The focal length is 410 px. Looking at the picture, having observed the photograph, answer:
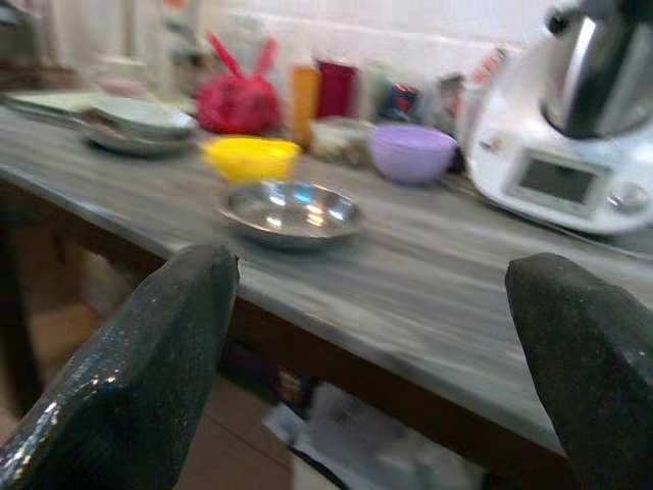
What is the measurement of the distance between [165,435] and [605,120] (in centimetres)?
67.9

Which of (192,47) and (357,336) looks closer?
(357,336)

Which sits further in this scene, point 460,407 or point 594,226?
point 594,226

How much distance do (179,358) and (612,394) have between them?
0.069 meters

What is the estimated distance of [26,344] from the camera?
0.917 m

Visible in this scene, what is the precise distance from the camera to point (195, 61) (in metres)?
1.026

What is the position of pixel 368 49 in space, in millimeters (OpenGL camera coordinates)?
(92, 430, -942)

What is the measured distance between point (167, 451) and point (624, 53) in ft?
2.240

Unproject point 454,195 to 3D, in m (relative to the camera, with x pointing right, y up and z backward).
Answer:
(0.204, 0.069, -0.671)

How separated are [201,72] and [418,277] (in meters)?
0.890

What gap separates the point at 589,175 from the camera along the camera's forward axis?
1.935 ft

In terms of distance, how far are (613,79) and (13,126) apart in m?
0.946

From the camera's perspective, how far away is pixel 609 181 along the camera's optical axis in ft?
1.922

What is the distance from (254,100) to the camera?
83.6 cm

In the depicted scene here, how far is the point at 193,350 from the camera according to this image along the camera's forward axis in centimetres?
7.4

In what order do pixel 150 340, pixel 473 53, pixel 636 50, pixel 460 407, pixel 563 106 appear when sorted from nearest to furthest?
pixel 150 340 < pixel 460 407 < pixel 636 50 < pixel 563 106 < pixel 473 53

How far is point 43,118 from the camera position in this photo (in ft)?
2.544

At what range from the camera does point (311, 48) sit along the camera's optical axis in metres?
1.007

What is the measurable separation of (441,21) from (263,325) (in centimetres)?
77.7

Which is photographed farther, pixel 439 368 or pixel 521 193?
pixel 521 193

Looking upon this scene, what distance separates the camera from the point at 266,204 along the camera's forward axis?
1.636 feet

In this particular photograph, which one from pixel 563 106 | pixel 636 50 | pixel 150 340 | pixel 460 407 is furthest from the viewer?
pixel 563 106

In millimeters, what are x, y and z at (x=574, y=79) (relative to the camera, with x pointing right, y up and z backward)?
(354, 228, -594)
